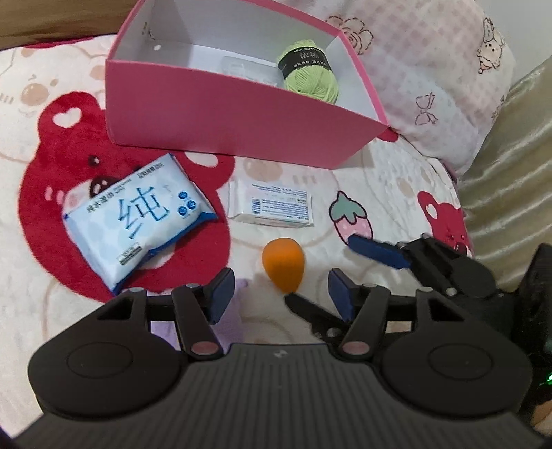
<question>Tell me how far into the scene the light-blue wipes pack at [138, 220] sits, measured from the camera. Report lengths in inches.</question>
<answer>That's 7.3 inches.</answer>
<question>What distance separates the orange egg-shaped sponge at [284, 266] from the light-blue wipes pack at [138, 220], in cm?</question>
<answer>roughly 13.8 centimeters</answer>
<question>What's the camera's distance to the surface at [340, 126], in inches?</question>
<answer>It's about 9.8 inches away.</answer>
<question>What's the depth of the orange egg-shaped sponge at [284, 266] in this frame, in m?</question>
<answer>Maybe 0.241 meters.</answer>
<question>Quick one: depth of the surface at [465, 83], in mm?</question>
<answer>It's 376 millimeters away.</answer>
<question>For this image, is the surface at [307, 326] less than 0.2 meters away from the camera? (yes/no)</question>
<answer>No.</answer>
